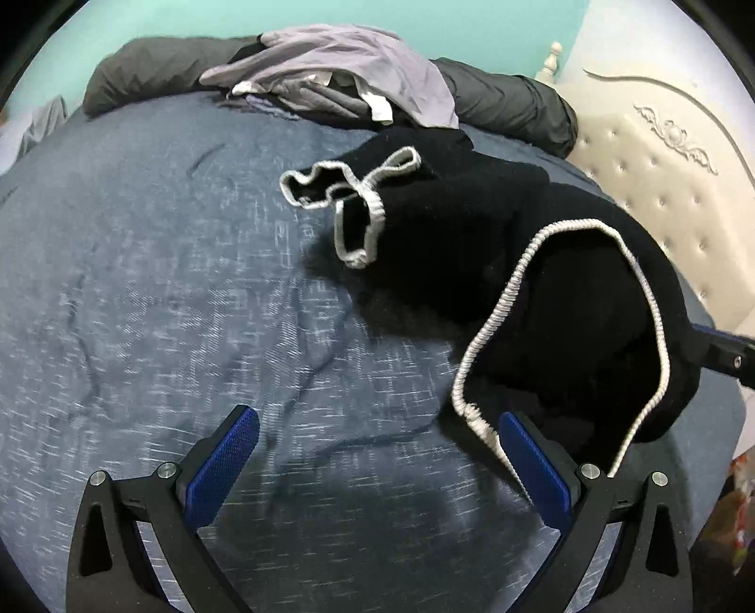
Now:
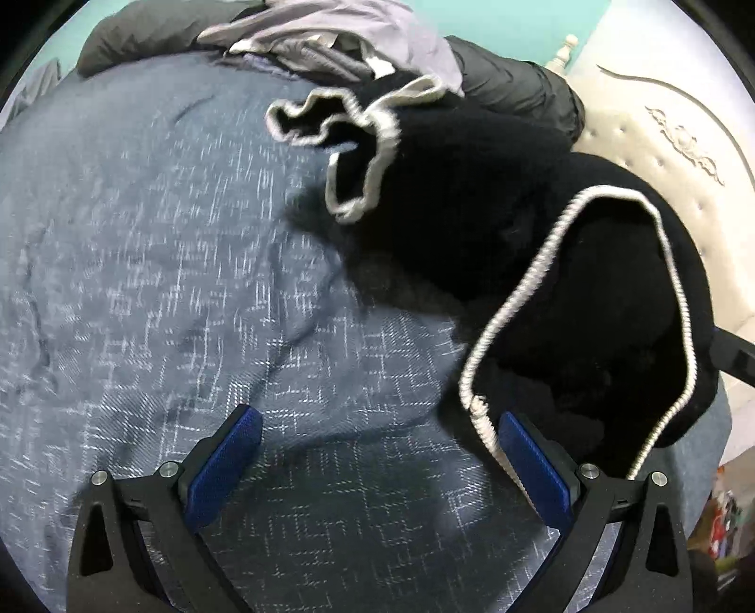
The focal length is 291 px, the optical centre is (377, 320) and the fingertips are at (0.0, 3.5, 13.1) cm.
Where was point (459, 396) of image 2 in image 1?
[453, 405]
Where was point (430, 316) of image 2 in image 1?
[431, 342]
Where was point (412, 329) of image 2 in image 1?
[415, 354]
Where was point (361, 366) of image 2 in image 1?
[373, 386]
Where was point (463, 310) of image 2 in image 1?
[460, 333]
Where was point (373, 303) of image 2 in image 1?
[380, 334]
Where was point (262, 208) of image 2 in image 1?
[281, 256]
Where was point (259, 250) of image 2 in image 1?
[282, 294]
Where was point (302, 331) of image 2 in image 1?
[324, 360]
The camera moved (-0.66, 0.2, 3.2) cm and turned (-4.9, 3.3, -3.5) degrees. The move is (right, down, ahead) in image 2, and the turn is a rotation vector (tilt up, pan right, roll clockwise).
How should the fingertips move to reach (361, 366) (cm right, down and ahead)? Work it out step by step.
Match in image 1: (373, 386)
Lens distortion: small
Without the rotation = (373, 386) rotated by (4.9, -3.3, 3.5) degrees = (353, 360)
Disparity in x = 353 - 361 = -8 px, too small to triangulate
Estimated depth ≈ 13.8 cm
Right of the camera = (x - centre x) * depth / focal length = (361 - 377) * 13.8 / 291 = -0.8 cm
Down from the camera = (y - centre y) * depth / focal length = (366 - 320) * 13.8 / 291 = 2.2 cm
Offset = (right, down, depth) - fingertips = (-0.8, 2.2, 13.8) - (0.0, 3.5, 13.1) = (-0.8, -1.3, 0.7) cm
Between the fingers? maybe
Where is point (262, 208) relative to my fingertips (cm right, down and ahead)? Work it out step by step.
Match in image 1: (281, 256)
Lens distortion: too large to triangulate
Estimated depth ≈ 16.5 cm
Right of the camera ≈ -7.3 cm
Down from the camera ≈ -7.1 cm
Offset = (right, down, depth) - fingertips = (-7.3, -7.1, 16.5) - (0.0, 3.5, 13.1) = (-7.3, -10.6, 3.4) cm
Between the fingers? no
